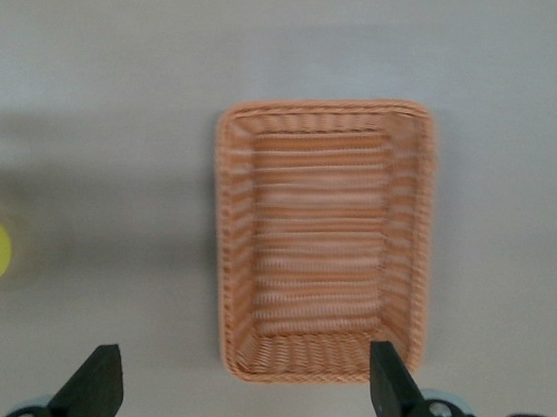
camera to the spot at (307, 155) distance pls 52.6 centimetres
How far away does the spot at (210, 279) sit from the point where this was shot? 56.2 centimetres
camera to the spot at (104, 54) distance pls 51.1 centimetres
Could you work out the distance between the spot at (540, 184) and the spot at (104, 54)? 57.0 centimetres
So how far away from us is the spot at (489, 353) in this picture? 57.7 centimetres
